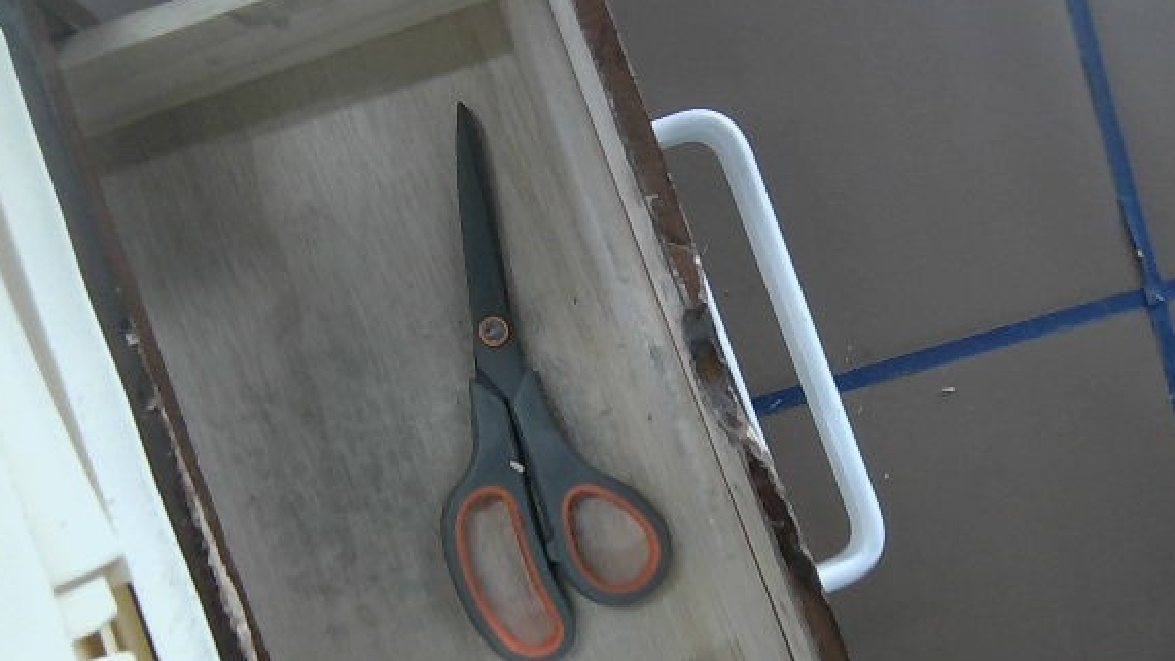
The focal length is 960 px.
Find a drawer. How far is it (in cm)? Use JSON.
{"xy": [252, 138], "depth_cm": 32.9}
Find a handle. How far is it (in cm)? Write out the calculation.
Position in the image: (507, 587)
Opposite edges: (443, 544), (533, 516)
Size in the image = sqrt((533 - 443)^2 + (544 - 516)^2) = 94 px
True size: about 3.3 cm
Distance from the camera = focal length * true size / size in the image = 960 * 3.3 / 94 = 33.7 cm
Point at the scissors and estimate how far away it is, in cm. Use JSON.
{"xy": [529, 515], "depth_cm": 33.3}
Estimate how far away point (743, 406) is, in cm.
29.7
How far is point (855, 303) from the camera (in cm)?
47.0
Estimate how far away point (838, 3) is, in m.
0.463
